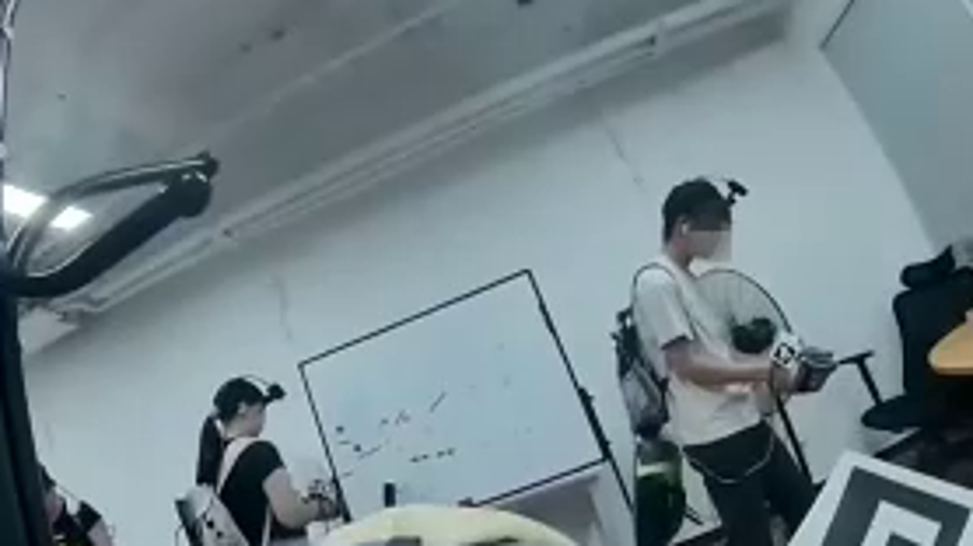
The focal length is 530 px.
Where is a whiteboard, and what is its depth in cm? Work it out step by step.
Position in the image: (453, 407)
Opposite edges: (329, 456), (564, 367)
Size in the image = sqrt((564 - 329)^2 + (456 - 367)^2) = 251 px
Actual size: about 116.6 cm
Depth = focal length * actual size / size in the image = 530 * 116.6 / 251 = 246.2 cm
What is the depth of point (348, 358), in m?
2.487
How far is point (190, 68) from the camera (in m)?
3.021
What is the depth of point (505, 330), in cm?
232.8
